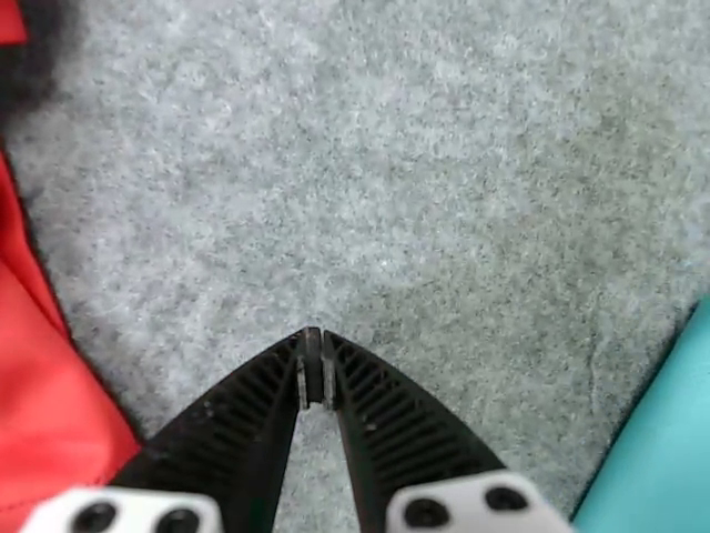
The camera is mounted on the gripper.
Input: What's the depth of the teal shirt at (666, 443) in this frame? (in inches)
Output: Roughly 5.7 in from the viewpoint.
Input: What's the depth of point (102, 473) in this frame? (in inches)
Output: Roughly 4.8 in from the viewpoint.
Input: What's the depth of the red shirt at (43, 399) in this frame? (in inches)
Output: Roughly 4.8 in from the viewpoint.
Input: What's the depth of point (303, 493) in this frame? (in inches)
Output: Roughly 5.6 in from the viewpoint.
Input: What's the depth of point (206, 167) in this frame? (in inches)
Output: Roughly 5.5 in from the viewpoint.
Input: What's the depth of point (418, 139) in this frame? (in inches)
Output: Roughly 5.8 in from the viewpoint.
